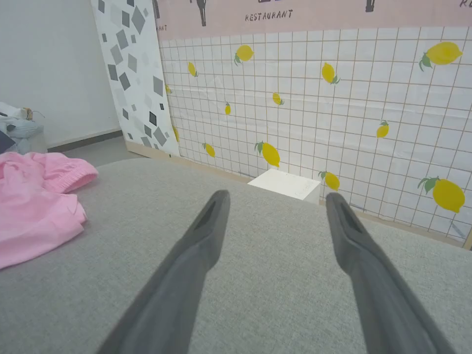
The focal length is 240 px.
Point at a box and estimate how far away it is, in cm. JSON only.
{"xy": [286, 185], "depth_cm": 85.4}
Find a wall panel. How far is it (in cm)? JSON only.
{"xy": [347, 98], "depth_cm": 71.2}
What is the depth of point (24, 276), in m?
0.218
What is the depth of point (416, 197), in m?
0.701
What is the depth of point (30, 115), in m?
1.325
